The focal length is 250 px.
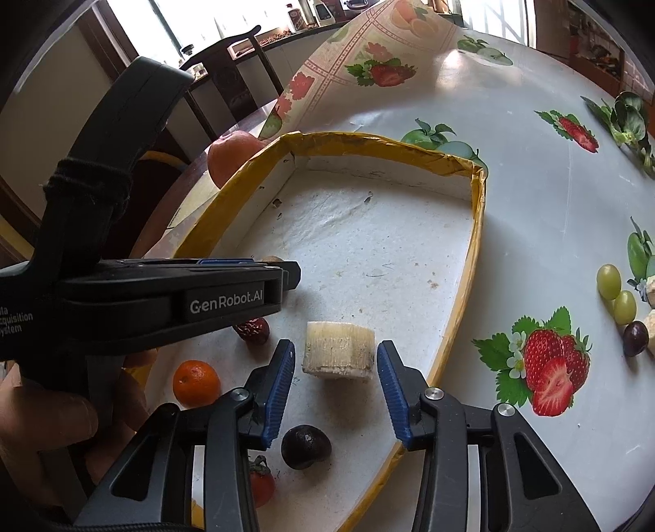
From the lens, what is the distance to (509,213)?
0.522 ft

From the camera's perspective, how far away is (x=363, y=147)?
19.0 centimetres

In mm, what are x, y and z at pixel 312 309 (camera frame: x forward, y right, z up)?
(169, -14, -19)

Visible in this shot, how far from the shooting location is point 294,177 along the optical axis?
236mm

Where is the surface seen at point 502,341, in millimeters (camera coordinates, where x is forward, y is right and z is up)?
(127, 103, -37)

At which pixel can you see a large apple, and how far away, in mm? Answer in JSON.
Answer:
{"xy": [231, 158], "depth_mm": 226}

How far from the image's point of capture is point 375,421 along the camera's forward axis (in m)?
0.12

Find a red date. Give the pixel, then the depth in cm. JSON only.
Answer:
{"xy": [254, 330], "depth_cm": 15.5}

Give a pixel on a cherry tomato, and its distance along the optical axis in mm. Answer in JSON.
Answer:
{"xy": [261, 483], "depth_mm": 101}

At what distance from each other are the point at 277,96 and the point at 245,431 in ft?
4.05

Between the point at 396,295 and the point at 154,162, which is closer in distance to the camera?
the point at 396,295

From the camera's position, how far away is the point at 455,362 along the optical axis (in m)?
0.13

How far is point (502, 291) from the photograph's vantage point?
140 mm

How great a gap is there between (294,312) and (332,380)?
5.4cm

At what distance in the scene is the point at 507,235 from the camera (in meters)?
0.15

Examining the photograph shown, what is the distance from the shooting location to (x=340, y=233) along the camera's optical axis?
19.2 cm

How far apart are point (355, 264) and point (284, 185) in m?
0.12

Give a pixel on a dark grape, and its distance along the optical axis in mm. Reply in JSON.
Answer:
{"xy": [305, 446], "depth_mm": 109}

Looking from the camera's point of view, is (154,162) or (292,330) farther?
(154,162)

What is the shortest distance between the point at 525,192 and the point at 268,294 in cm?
21.3

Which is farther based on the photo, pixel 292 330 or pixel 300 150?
pixel 300 150
